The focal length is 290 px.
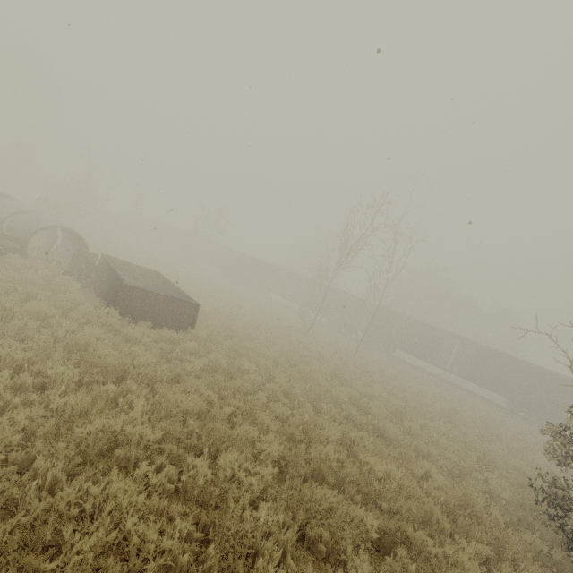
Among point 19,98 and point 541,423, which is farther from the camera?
point 19,98

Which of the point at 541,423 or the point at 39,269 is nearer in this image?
the point at 39,269

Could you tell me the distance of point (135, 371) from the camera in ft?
21.1

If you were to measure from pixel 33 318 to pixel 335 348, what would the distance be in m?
17.9

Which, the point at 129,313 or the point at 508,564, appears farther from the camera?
the point at 129,313

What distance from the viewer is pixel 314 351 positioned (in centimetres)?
1767

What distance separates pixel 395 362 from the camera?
98.6ft

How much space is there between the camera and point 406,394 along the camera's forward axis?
15461mm

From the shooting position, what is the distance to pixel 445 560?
474cm

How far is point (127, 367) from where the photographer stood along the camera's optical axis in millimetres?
6590

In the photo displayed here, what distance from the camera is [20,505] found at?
3.09m

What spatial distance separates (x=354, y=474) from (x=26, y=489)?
5.11 meters

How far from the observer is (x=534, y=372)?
2539 centimetres

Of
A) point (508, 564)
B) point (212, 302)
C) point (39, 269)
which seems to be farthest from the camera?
point (212, 302)

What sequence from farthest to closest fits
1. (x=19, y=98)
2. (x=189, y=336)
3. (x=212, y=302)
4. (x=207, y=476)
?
(x=19, y=98)
(x=212, y=302)
(x=189, y=336)
(x=207, y=476)

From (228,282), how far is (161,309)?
32706 millimetres

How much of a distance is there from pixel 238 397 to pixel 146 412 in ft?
8.63

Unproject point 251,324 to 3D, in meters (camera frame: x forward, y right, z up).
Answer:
(17.64, -2.18, -2.34)

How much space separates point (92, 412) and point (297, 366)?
30.1 feet

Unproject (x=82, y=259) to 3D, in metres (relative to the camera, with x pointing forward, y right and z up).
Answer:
(13.62, -9.69, 1.30)
